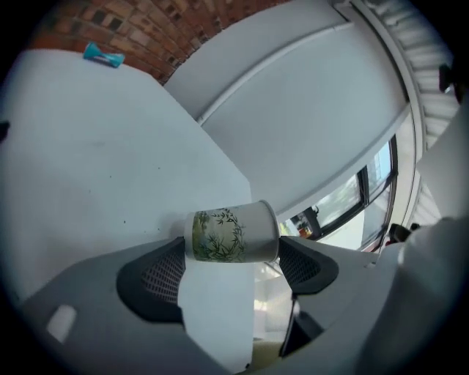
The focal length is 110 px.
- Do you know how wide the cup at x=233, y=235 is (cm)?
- approx. 3.9cm
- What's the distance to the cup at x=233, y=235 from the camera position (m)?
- approx. 0.066m
